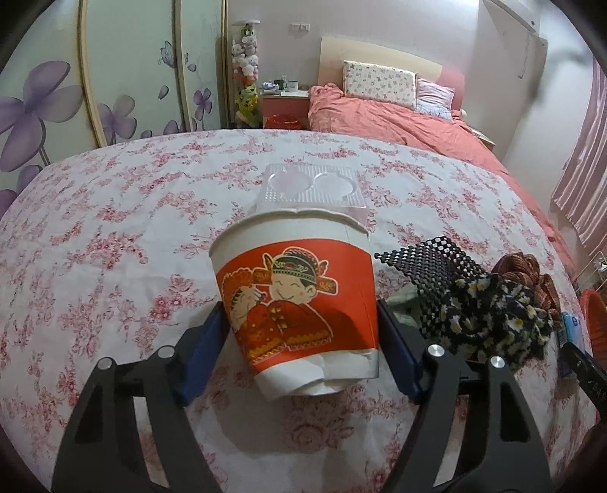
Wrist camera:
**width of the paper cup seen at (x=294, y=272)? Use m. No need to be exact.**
Approximately 0.07 metres.

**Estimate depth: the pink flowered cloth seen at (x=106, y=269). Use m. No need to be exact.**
I'd estimate 0.14 metres.

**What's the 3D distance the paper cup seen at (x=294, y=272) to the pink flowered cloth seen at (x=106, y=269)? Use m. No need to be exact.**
approx 0.17 metres

